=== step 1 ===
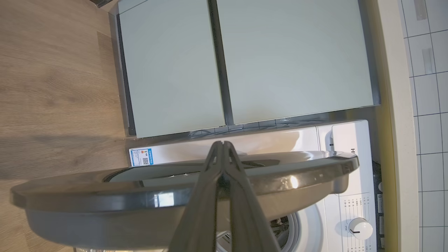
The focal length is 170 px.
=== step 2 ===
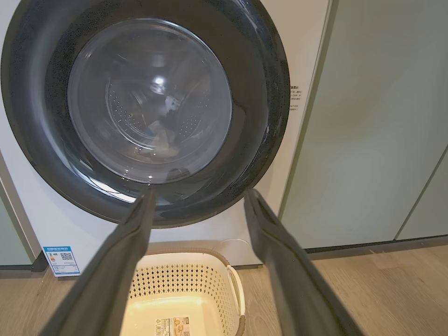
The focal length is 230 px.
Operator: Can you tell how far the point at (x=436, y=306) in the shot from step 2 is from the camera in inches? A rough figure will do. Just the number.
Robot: 26
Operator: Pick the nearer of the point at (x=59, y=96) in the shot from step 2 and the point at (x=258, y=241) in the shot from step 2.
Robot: point at (x=258, y=241) in the shot from step 2
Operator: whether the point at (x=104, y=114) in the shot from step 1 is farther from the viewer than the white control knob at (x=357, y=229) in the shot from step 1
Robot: yes
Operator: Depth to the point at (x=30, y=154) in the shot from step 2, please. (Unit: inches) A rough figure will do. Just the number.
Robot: 14
